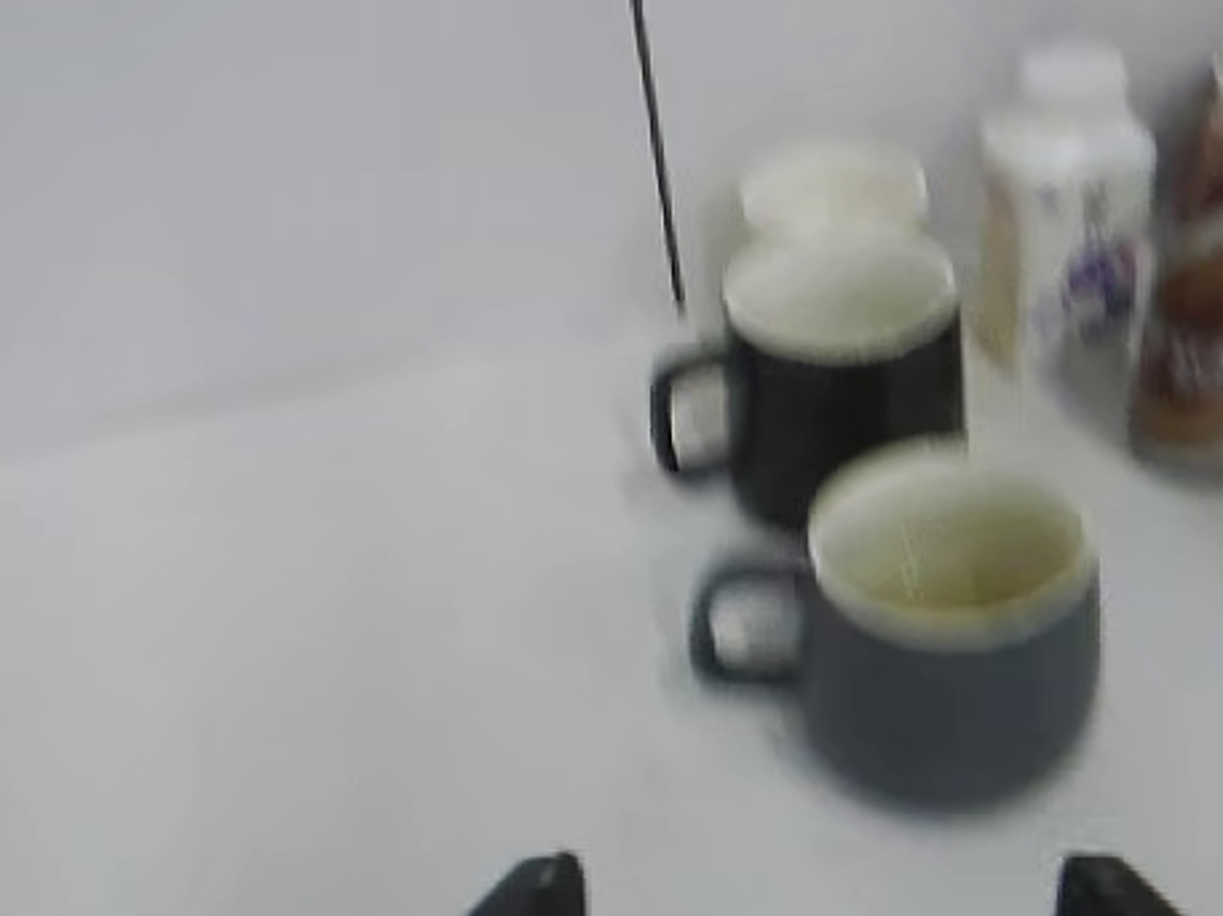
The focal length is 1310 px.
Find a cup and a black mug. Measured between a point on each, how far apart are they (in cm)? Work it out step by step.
Cup: pixel (946, 670), depth ≈ 33.2 cm
Black mug: pixel (838, 360), depth ≈ 42.6 cm
Offset in the image plane ≈ 9.8 cm
Depth offset = 42.6 − 33.2 = 9.4 cm
Total distance = √(offset in the image plane² + depth offset²) = √(9.8² + 9.4²) = 13.6 cm
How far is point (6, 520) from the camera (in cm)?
52.0
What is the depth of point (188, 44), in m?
0.476
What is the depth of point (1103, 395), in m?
0.540
